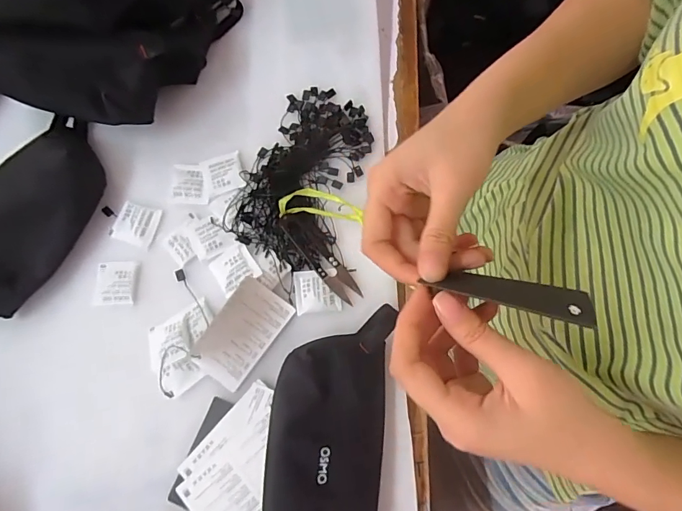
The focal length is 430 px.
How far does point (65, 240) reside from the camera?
432 mm

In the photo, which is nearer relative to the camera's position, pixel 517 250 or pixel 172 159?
pixel 517 250

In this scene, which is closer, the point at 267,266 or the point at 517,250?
the point at 517,250

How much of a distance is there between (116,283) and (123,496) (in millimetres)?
183

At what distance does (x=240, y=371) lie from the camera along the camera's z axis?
0.392 meters

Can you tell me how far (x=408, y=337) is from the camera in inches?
8.70

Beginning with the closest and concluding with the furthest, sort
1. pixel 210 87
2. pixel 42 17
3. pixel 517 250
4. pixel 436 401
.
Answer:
pixel 436 401
pixel 517 250
pixel 42 17
pixel 210 87

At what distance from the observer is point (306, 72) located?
450mm

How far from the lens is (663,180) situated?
0.707 ft

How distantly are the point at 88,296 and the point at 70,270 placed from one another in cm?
3.1

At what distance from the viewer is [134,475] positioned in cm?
38.4

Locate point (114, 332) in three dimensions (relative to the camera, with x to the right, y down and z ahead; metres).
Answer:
(-0.207, 0.071, 0.417)

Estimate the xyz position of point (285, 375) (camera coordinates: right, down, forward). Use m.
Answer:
(-0.043, 0.093, 0.342)

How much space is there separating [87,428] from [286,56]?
15.70 inches

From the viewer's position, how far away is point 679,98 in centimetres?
19.9

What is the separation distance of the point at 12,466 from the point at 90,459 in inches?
2.60

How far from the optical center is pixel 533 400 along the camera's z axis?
0.200 meters

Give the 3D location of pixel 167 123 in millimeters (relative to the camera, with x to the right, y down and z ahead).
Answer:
(-173, -133, 453)

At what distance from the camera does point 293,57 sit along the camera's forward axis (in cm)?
46.0

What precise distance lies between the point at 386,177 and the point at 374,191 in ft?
0.035

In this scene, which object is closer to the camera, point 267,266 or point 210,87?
point 267,266

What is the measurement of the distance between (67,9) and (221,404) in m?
0.358

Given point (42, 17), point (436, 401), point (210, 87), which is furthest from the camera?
point (210, 87)
